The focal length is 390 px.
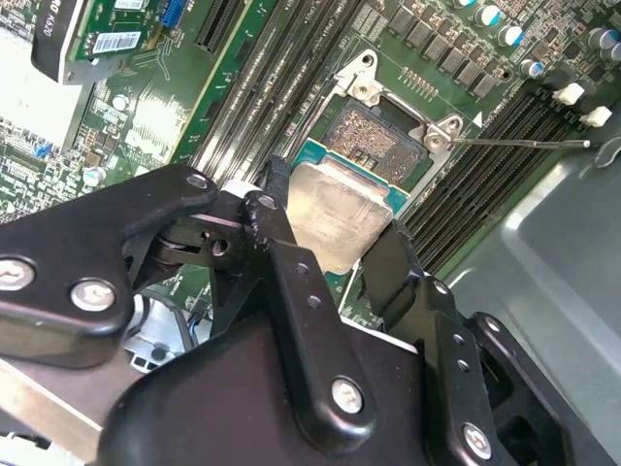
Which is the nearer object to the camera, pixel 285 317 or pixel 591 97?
pixel 285 317

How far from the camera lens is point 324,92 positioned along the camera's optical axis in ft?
0.62

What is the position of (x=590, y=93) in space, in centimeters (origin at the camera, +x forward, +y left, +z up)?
(18.2, -13.5, 6.6)

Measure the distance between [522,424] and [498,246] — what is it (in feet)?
0.48

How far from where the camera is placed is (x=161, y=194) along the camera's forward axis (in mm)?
91

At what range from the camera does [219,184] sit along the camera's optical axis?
21.1 centimetres

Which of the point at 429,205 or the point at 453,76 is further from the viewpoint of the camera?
the point at 429,205

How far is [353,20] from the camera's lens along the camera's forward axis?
17.5 centimetres

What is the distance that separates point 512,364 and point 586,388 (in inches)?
2.91

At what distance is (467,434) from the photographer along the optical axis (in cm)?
6.7

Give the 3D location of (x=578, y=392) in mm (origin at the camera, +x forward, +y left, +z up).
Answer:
(147, -104, -62)

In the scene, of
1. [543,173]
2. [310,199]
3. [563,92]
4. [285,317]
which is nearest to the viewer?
[285,317]

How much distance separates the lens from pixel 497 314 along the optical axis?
198mm

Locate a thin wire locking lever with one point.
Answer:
[524,144]

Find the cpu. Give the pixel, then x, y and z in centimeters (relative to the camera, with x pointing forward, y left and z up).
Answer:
[339, 215], at (14.3, -1.1, 0.6)

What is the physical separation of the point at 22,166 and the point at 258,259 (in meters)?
0.19

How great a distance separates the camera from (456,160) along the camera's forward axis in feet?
0.68

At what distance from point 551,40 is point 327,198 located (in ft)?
0.46

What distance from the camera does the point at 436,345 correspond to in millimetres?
89
